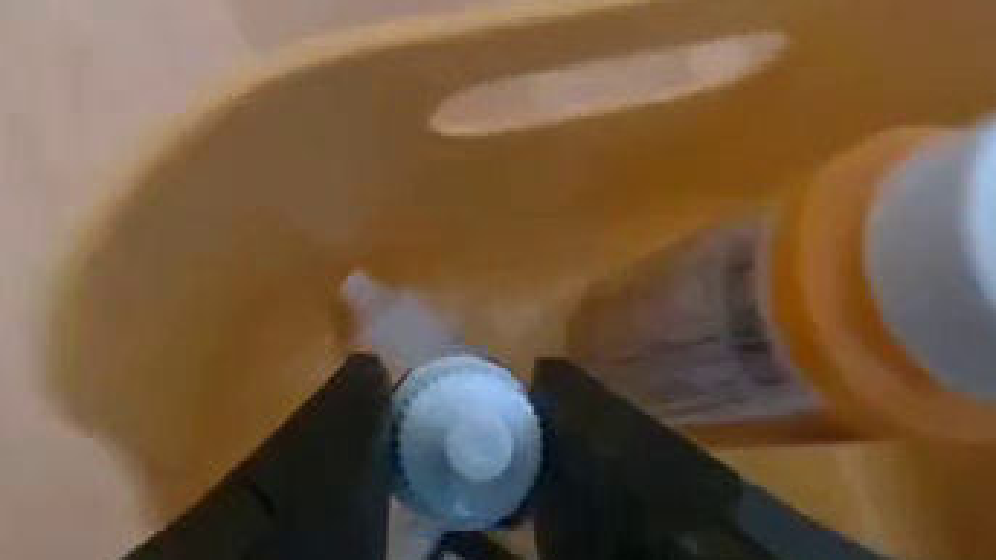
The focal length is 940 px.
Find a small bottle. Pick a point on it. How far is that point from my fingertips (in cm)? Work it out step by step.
Where the fingertips would meet: pixel (459, 420), depth ≈ 10.9 cm
Small bottle: pixel (988, 277), depth ≈ 8.1 cm
Ahead = object depth - fingertip depth = 8.1 - 10.9 = -2.8 cm
Right of the fingertips ≈ 4.4 cm
Down from the fingertips ≈ -1.7 cm
Total distance = √(ahead² + right² + down²) = √((-2.8)² + 4.4² + (-1.7)²) = 5.5 cm
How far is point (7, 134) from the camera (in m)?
0.171
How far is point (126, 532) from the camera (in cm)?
16.0
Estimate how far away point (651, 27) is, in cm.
10.6
